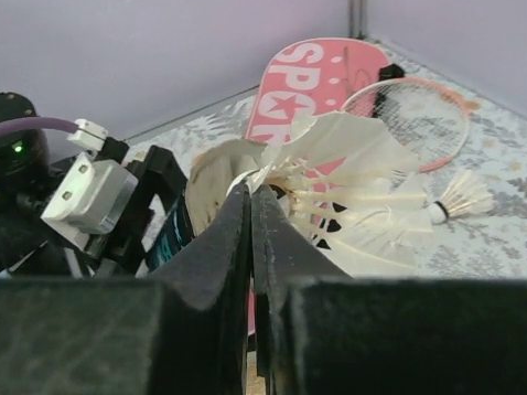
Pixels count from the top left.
Query: Width of the white shuttlecock near (465,199) greater than 0.16 metres?
Result: No.
